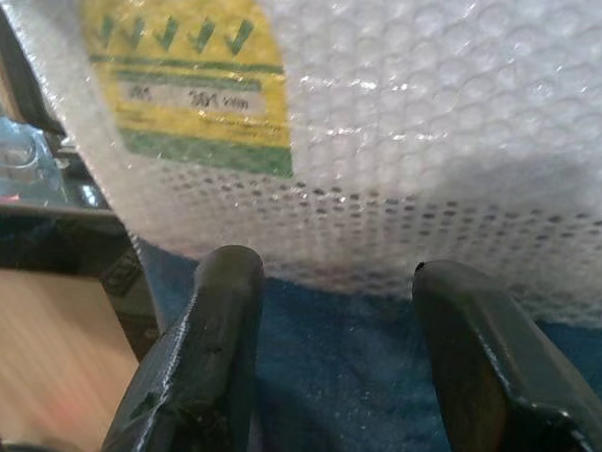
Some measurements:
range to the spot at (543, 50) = 114 mm
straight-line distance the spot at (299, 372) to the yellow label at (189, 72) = 203 mm
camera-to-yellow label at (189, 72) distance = 145 mm
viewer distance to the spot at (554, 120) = 128 mm
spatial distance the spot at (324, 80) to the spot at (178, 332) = 98 mm
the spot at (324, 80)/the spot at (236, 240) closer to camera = the spot at (324, 80)
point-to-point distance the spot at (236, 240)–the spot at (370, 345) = 98 mm
